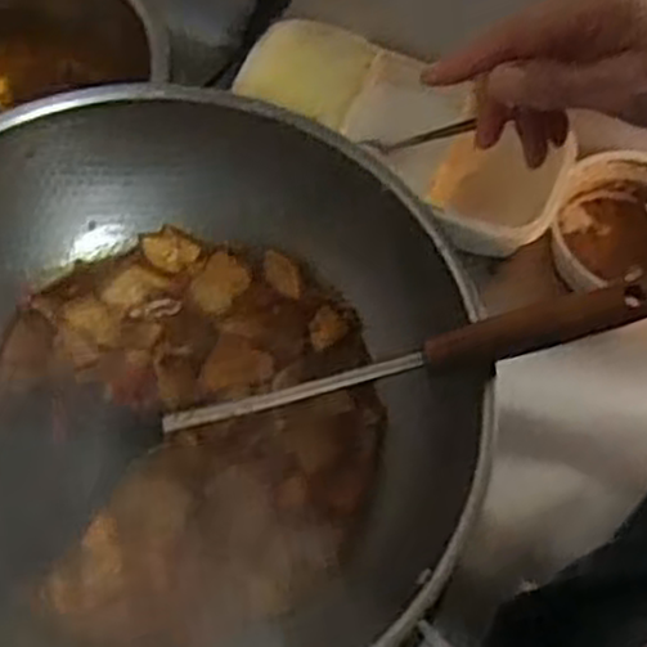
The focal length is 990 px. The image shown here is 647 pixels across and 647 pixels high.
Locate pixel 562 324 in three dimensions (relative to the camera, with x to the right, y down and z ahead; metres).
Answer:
(0.112, 0.001, 0.468)

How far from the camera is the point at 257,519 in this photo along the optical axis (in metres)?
0.520

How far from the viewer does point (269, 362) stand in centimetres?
55.4

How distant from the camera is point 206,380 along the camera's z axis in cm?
54.8

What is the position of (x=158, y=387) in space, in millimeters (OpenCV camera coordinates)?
(-89, 35, 540)

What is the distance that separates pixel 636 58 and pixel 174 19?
1.457ft

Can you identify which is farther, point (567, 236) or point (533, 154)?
point (567, 236)

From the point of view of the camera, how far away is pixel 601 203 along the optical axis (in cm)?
73.5

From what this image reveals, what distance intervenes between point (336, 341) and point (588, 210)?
27.4 cm

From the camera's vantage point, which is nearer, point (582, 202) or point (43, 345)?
point (43, 345)

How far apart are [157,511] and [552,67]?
11.48 inches

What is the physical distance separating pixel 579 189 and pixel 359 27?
0.200 meters

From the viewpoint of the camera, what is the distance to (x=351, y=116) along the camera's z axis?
0.711m

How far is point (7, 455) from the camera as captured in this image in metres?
0.498

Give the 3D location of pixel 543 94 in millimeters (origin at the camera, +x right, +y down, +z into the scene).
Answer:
(99, -103, 442)

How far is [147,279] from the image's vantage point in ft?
1.876

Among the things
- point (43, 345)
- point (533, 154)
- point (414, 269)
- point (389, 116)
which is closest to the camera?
point (533, 154)

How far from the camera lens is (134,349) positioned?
552 mm

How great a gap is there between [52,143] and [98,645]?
26.2 centimetres

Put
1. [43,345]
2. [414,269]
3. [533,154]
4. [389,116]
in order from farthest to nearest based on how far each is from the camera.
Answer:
[389,116], [414,269], [43,345], [533,154]

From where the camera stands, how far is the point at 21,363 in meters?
0.538

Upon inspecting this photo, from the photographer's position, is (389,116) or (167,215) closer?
(167,215)

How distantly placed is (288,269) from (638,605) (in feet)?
1.086
